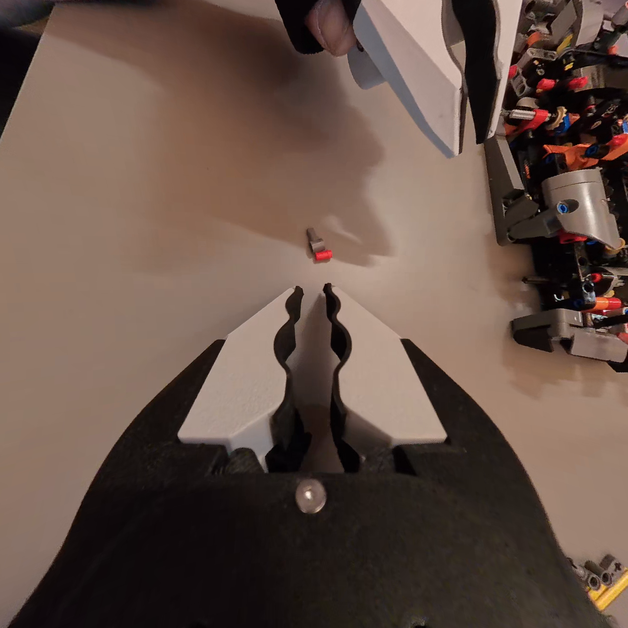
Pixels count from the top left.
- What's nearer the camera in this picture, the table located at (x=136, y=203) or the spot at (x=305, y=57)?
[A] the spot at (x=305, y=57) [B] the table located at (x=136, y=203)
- B
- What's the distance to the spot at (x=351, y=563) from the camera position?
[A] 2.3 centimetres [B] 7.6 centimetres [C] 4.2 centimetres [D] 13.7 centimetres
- C
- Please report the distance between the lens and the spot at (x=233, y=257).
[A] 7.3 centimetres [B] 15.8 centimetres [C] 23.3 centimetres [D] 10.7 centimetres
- B
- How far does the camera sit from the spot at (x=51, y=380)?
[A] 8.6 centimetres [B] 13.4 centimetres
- B
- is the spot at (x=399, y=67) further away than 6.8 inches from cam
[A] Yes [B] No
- B
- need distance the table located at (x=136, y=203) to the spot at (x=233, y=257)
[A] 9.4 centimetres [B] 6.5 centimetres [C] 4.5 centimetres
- B
